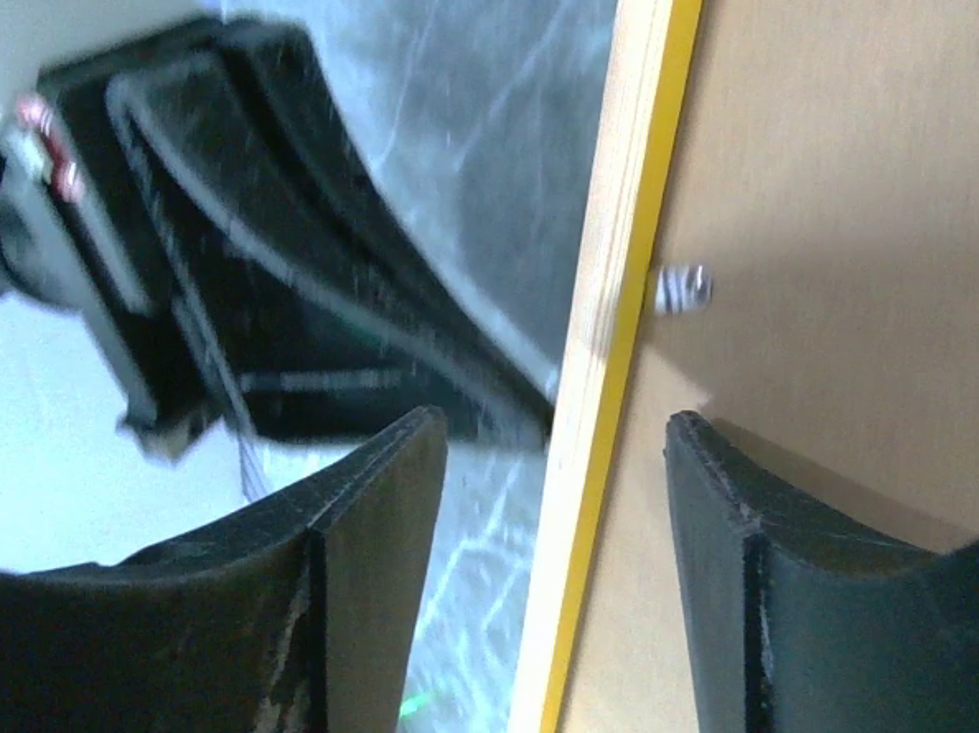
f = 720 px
**Question:** Say how far the tool tip is from the brown backing board located at column 969, row 190. I need it in m. No need to be exact. Format: JSON
**Answer:** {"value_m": 0.09}

